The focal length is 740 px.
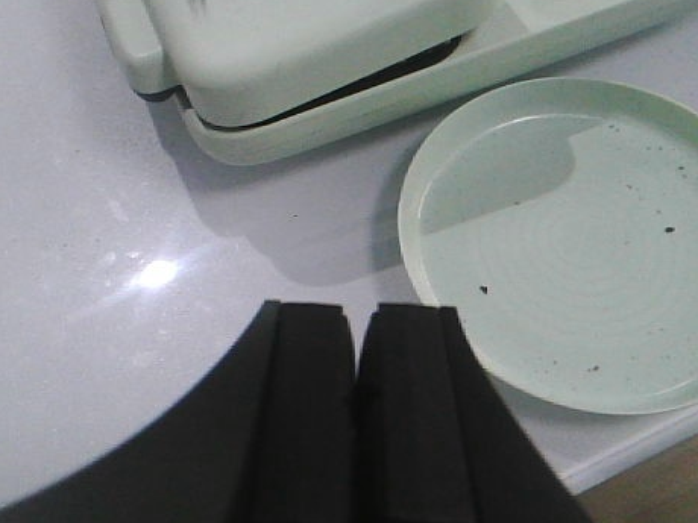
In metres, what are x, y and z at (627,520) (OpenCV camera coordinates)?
(0.373, 0.345, 1.037)

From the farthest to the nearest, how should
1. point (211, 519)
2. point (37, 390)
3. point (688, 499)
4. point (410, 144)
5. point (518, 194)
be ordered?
point (688, 499) → point (410, 144) → point (518, 194) → point (37, 390) → point (211, 519)

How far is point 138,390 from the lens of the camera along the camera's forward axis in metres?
0.353

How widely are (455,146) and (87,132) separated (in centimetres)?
21.0

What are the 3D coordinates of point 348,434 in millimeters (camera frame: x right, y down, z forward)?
(0, 20, 87)

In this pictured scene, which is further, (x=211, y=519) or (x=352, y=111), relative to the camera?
(x=352, y=111)

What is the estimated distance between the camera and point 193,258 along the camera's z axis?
384 millimetres

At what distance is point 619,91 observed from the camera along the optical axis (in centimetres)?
39.6

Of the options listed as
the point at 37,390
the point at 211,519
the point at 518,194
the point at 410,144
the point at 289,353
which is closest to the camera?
the point at 211,519

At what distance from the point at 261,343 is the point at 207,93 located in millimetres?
240

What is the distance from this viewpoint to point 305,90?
333mm

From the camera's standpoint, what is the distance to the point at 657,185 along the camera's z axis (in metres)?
0.384

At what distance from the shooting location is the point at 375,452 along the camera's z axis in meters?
0.085

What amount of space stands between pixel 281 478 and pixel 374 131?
350 millimetres

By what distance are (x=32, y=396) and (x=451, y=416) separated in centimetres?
31.2

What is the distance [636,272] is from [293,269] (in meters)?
0.168

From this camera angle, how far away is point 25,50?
458 millimetres

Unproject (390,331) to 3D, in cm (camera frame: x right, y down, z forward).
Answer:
(0.6, 1.0, 10.6)

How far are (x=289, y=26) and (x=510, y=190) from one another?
146 mm

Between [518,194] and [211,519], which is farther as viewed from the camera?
[518,194]

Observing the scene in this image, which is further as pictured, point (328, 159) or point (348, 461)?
point (328, 159)

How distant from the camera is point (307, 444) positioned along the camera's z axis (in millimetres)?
85

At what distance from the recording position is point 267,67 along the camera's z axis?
1.043ft
